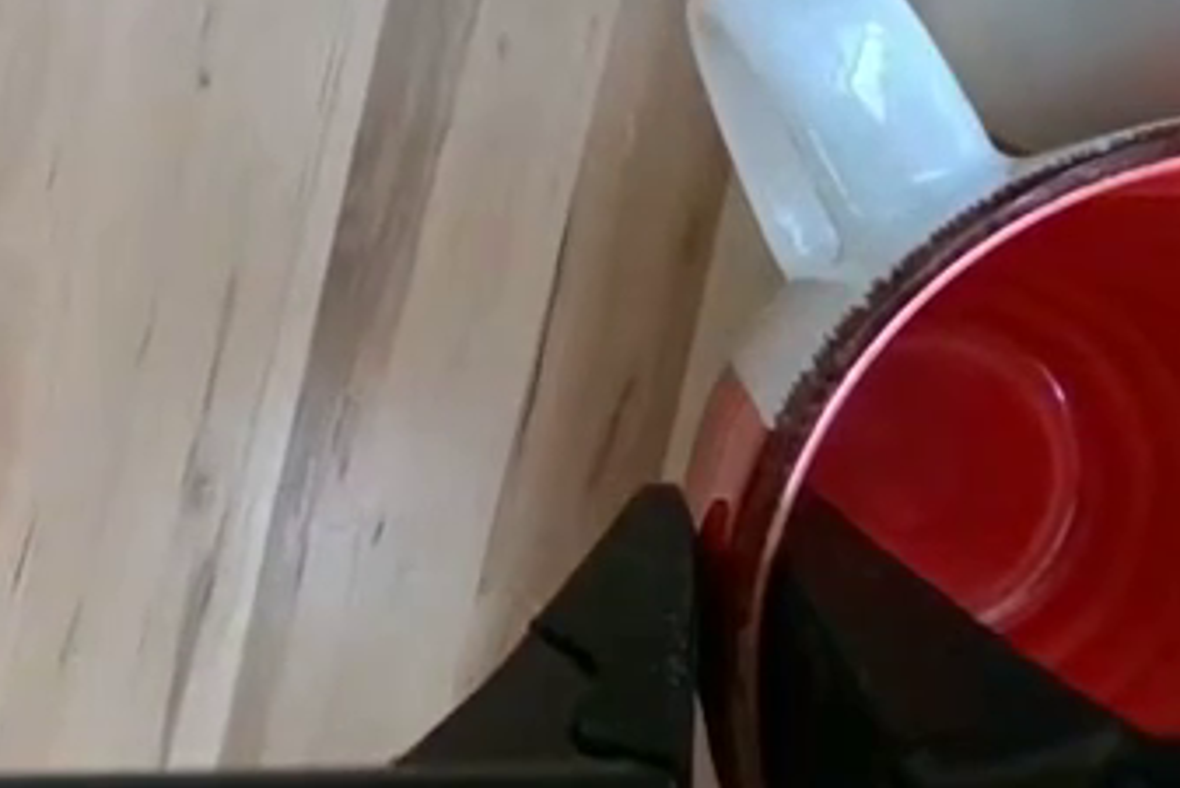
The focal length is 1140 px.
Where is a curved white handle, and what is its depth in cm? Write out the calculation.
Position in the image: (838, 99)
Opposite edges: (732, 162), (929, 35)
Size in pixels = sqrt((929 - 732)^2 + (162 - 35)^2) = 234 px
Actual size: about 2.1 cm
Distance from the camera = focal length * actual size / size in pixels = 1140 * 2.1 / 234 = 10.2 cm
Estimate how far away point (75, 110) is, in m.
0.217
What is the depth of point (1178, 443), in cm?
13.3
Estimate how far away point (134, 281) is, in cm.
22.2
